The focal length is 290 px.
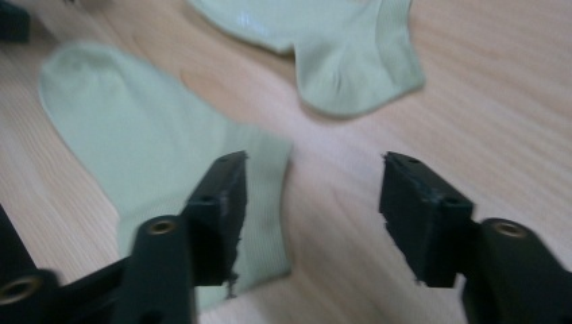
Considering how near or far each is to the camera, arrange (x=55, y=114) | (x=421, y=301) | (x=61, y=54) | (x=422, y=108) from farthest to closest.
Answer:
(x=61, y=54) > (x=55, y=114) > (x=422, y=108) > (x=421, y=301)

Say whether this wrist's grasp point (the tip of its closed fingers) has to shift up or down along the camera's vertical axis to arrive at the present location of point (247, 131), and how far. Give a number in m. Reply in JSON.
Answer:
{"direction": "up", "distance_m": 0.023}

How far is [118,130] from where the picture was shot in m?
0.172

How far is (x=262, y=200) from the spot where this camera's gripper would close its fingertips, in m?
0.039

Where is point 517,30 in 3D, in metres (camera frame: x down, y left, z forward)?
(-0.082, -0.144, 0.181)

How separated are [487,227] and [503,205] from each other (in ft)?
0.293

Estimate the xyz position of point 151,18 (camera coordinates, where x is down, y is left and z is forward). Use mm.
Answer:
(-108, 101, 220)

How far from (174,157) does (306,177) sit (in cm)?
7.2

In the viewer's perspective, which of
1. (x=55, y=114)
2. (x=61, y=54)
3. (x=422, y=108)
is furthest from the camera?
(x=61, y=54)

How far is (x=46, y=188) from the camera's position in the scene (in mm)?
162

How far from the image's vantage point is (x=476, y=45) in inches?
7.06

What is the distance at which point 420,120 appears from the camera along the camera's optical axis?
16.0 cm

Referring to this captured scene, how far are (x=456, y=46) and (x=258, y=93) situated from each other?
0.413 ft

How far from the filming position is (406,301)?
0.122 metres

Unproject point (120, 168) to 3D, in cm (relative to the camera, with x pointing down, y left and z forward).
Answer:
(0.4, 9.1, 16.1)

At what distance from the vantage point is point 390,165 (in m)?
0.094

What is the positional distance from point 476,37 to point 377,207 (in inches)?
5.20

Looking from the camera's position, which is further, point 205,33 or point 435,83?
point 205,33

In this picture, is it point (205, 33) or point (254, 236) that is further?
point (205, 33)

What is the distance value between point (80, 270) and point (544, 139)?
0.239 m

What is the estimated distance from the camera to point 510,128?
0.501ft

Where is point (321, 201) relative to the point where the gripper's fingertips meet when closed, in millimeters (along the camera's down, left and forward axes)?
(13, -9, 32)

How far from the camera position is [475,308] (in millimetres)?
63

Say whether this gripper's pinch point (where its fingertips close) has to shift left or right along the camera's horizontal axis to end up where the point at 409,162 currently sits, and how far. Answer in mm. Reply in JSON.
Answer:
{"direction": "right", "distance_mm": 30}

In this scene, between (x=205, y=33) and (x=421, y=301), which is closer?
(x=421, y=301)

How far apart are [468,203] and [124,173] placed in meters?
0.159

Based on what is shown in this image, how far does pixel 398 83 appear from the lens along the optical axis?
169mm
